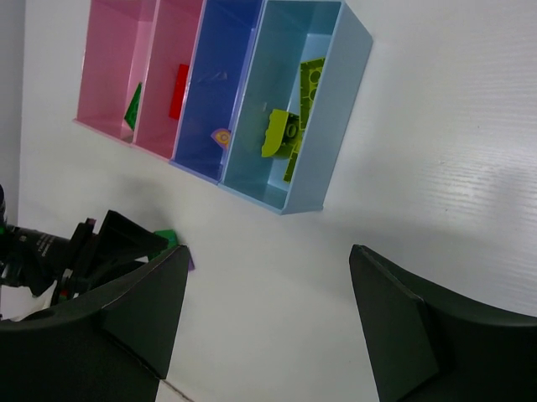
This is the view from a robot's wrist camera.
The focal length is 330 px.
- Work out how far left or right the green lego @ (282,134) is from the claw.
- right 1.2 centimeters
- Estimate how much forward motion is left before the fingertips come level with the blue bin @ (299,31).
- around 24.9 centimeters
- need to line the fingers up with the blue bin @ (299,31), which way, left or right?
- right
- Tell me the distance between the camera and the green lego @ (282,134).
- around 30.9 centimeters
